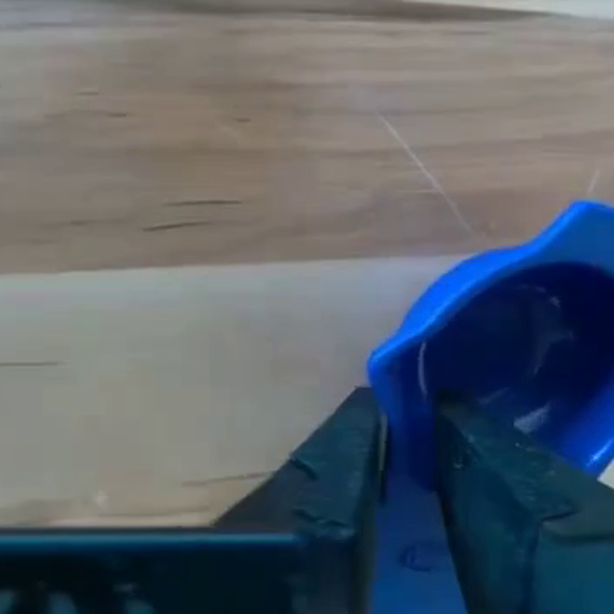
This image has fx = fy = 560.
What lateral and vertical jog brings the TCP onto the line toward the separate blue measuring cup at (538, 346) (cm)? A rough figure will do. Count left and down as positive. (-3, -1)
